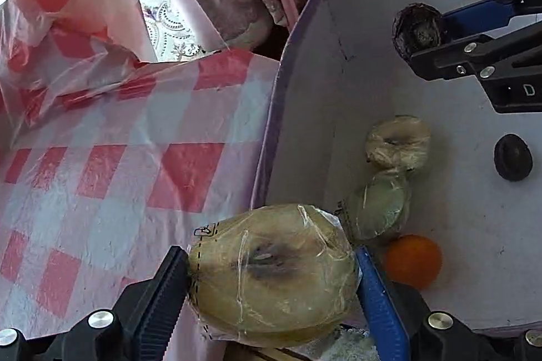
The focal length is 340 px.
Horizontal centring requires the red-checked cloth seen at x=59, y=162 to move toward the right.
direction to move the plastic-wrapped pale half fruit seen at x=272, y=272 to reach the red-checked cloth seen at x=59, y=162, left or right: left
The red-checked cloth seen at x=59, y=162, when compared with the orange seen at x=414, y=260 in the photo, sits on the left.
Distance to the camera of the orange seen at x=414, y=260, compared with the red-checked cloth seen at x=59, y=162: closer.
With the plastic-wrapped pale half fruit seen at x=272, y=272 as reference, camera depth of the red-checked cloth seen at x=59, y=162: farther.
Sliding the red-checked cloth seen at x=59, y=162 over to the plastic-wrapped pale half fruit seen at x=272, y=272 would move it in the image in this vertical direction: down.
